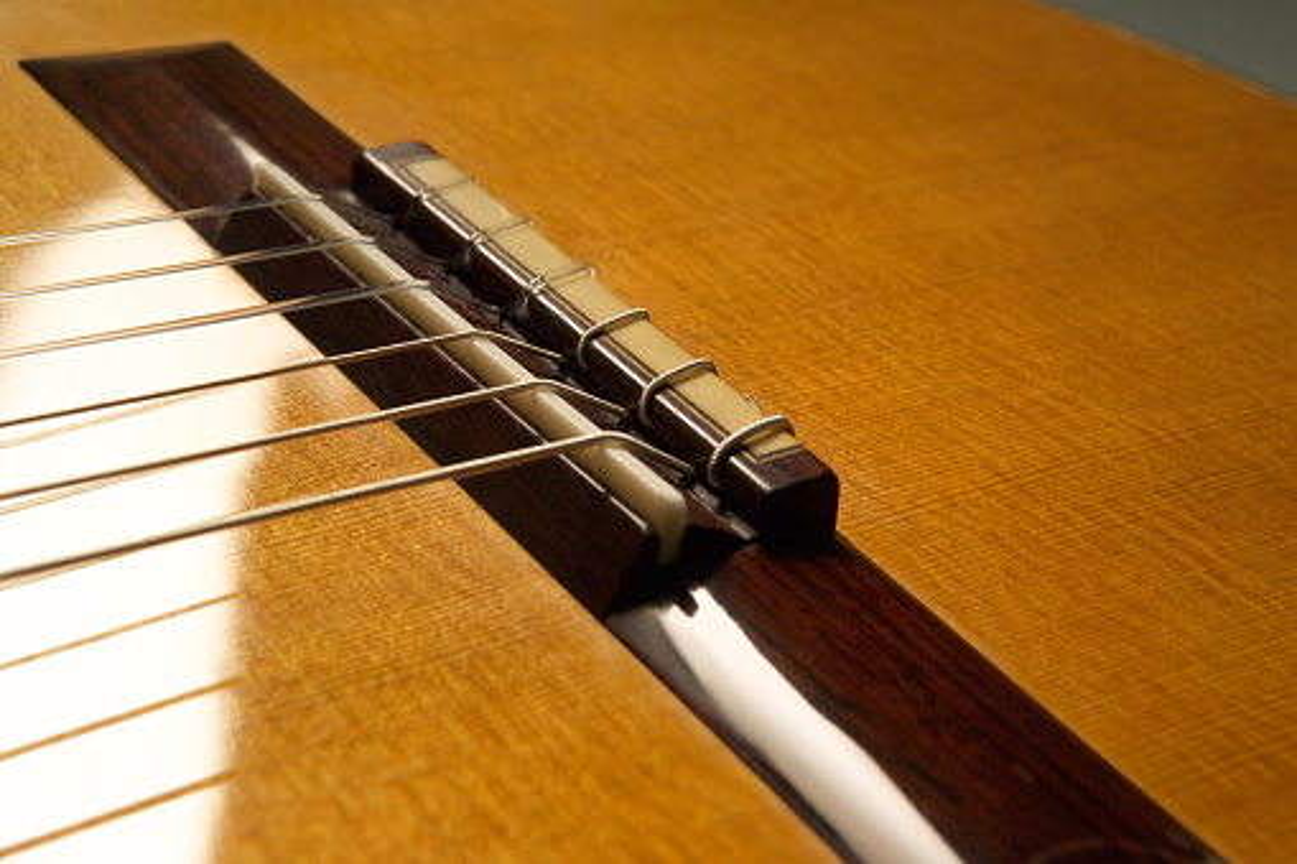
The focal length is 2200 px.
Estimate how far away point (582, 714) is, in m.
0.223
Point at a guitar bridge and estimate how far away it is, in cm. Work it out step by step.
Position in the image: (462, 291)
Endpoints: (34, 62), (806, 544)
Span in pixels = √((806 − 34)² + (544 − 62)²) = 910 px
Real span ≈ 11.2 cm
Depth = focal length × real span ÷ span in pixels = 2200 × 11.2 ÷ 910 = 27.1 cm
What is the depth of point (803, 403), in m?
0.276
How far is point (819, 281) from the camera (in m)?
0.309
